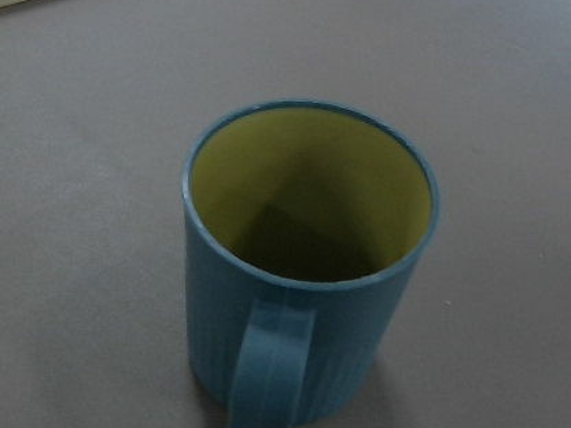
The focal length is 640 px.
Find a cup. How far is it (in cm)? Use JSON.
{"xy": [312, 200], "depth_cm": 25.9}
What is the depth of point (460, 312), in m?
0.291
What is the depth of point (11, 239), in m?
0.285
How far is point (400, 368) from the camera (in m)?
0.267
